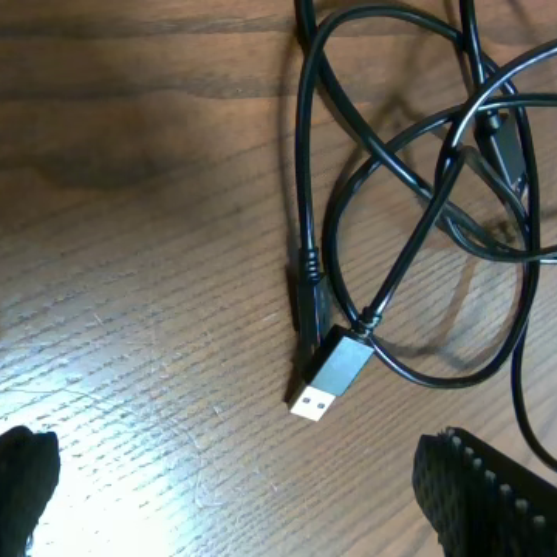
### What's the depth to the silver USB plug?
166 millimeters

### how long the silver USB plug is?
33 millimeters

